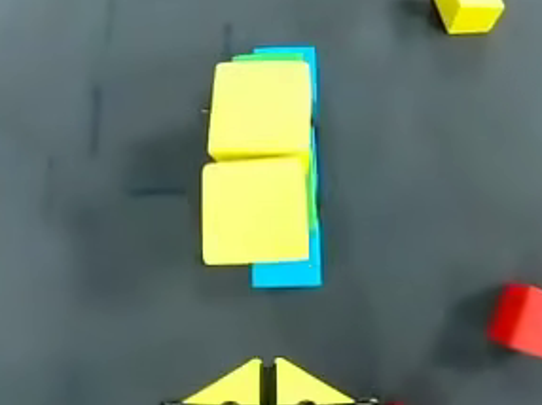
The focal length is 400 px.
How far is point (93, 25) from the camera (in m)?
0.24
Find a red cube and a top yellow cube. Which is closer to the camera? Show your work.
Red cube: at (527, 326), depth ≈ 15.5 cm
Top yellow cube: at (258, 99), depth ≈ 12.0 cm
Compare the depths: 12.0 < 15.5
Closer: top yellow cube
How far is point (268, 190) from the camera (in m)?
0.12
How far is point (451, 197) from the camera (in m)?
0.20
